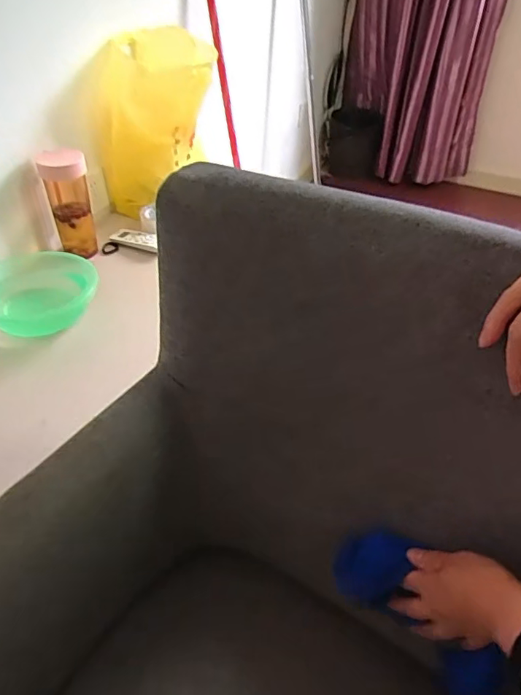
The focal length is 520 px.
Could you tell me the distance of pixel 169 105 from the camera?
3.529ft

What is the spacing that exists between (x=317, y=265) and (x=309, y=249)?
0.047ft

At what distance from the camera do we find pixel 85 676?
0.536 m

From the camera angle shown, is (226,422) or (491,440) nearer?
(491,440)

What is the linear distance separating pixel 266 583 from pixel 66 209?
786 millimetres

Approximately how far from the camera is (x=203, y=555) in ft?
2.075

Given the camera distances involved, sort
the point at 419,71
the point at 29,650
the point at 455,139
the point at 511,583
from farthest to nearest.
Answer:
the point at 455,139, the point at 419,71, the point at 29,650, the point at 511,583

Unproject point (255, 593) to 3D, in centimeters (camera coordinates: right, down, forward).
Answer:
(-0.6, 29.1, 60.3)

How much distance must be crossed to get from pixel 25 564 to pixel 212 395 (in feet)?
0.690

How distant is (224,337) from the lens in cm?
46.5

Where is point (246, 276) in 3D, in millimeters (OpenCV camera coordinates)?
(-11, -58, 421)

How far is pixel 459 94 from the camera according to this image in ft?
7.575

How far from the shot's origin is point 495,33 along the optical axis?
2189 millimetres

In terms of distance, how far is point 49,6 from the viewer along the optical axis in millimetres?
1487

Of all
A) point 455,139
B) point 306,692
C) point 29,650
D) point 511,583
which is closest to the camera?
point 511,583

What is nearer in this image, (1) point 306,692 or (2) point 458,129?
(1) point 306,692

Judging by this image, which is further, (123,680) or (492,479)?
(123,680)

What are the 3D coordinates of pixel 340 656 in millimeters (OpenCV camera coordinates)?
(86, 335, 548)

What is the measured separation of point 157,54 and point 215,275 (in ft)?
3.120

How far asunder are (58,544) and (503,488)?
36.4 centimetres

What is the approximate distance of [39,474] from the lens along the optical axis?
17.13 inches

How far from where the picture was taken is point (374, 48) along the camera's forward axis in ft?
7.881

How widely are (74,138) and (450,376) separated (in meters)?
0.952
